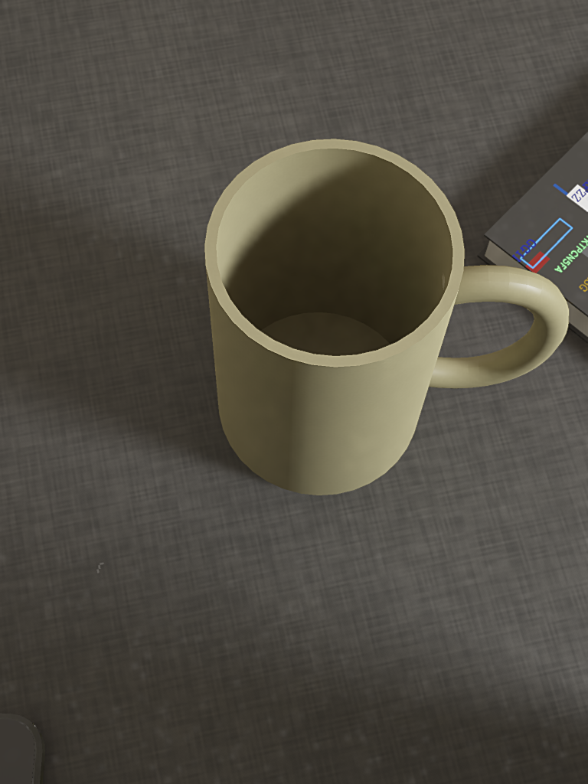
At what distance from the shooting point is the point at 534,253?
42.0cm

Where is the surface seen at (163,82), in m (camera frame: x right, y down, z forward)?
(-0.049, -0.116, 0.463)

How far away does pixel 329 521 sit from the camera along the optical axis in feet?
1.30

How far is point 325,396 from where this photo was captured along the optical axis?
1.066 feet

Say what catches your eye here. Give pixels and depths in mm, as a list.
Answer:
- mug (347, 289): 404 mm

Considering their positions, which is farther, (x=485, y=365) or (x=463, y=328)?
(x=463, y=328)

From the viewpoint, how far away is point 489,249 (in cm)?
43.1

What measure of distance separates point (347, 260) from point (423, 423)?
6.3cm

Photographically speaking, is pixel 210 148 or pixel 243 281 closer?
pixel 243 281

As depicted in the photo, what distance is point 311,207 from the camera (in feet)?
1.18

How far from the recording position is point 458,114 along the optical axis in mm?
460

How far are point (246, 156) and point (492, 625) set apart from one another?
190 millimetres

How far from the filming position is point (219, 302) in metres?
0.31

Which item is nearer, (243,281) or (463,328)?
(243,281)

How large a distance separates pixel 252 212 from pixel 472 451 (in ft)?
0.39

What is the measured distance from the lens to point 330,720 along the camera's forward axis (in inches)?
14.70

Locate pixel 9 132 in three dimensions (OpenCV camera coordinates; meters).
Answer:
(-0.104, -0.095, 0.453)

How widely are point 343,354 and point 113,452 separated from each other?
0.08m
